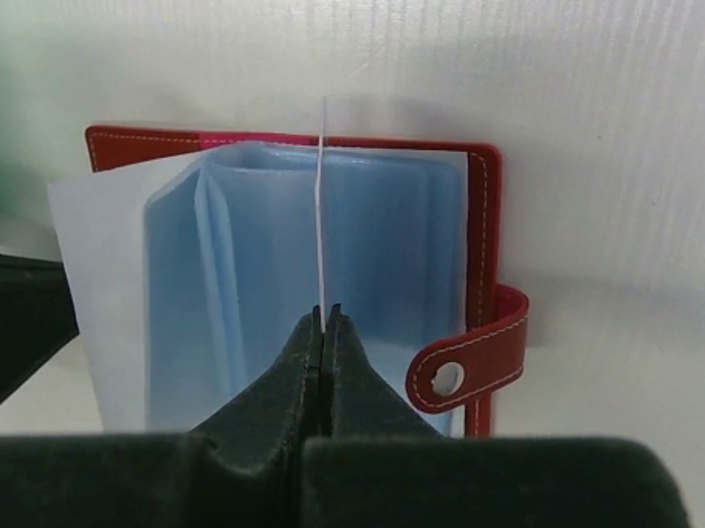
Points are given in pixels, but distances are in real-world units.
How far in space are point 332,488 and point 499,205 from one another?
0.485ft

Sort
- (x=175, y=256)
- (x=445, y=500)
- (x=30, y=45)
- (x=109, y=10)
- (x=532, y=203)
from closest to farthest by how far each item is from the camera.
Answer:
(x=445, y=500) < (x=532, y=203) < (x=175, y=256) < (x=109, y=10) < (x=30, y=45)

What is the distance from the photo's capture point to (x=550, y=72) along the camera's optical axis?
0.15 meters

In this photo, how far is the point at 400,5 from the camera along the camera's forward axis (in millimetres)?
165

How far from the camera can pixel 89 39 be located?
8.60 inches

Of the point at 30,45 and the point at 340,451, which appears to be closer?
the point at 340,451

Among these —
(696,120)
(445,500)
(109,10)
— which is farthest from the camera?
(109,10)

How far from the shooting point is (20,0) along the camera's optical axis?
0.23 m

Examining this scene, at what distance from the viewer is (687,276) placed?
15.7 centimetres

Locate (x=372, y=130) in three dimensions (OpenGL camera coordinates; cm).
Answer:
(0.6, 4.0, -18.2)

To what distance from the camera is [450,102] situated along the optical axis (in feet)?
0.55

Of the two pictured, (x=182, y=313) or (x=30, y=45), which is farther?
(x=30, y=45)

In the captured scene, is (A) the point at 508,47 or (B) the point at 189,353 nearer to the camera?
(A) the point at 508,47

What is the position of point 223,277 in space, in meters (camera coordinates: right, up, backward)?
(-0.041, -0.004, -0.195)

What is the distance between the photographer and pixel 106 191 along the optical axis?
181 mm

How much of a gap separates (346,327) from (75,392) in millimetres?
216

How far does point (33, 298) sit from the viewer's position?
223 mm

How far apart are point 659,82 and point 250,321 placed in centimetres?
13.5

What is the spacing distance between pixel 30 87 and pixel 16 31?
21mm

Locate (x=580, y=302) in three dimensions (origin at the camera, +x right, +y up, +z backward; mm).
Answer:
(64, -11, -172)

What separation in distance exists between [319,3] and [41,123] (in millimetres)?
137

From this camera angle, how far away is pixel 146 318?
0.622ft

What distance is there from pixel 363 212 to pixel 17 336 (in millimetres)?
141
